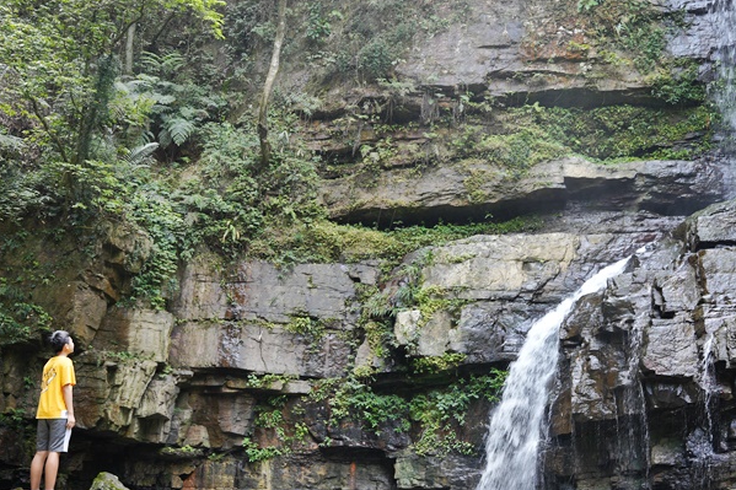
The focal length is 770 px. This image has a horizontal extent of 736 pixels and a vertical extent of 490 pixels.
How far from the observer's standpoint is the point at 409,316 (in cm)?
1436

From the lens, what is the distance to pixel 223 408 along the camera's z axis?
14586 millimetres

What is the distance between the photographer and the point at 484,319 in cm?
1402

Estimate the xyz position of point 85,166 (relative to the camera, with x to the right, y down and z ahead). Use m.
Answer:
(-4.83, -1.34, 13.54)

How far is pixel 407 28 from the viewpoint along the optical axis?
1973 cm

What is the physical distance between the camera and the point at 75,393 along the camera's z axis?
13.1 m

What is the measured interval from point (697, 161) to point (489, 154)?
15.1 feet

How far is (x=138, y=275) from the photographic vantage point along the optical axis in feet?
47.2

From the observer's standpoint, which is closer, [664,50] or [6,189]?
[6,189]

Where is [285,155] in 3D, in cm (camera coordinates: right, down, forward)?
(-187, -205, 1789)

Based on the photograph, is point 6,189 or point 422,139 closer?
point 6,189

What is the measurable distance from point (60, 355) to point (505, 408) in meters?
7.79

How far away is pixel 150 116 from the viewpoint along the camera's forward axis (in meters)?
18.4

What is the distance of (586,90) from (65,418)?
14.5 meters

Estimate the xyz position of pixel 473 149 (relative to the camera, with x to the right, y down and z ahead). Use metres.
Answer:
(2.46, -2.21, 17.74)

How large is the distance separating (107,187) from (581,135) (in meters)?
10.7

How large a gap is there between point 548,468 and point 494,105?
9.30 meters

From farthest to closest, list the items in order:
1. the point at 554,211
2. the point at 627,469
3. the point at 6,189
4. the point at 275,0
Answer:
the point at 275,0, the point at 554,211, the point at 6,189, the point at 627,469

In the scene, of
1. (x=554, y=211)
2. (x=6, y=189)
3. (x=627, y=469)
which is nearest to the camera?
(x=627, y=469)

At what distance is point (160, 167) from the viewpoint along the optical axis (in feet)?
59.6

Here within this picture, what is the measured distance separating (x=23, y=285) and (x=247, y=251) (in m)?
4.35

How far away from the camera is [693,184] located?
1637cm

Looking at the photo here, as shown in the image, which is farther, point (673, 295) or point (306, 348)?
point (306, 348)
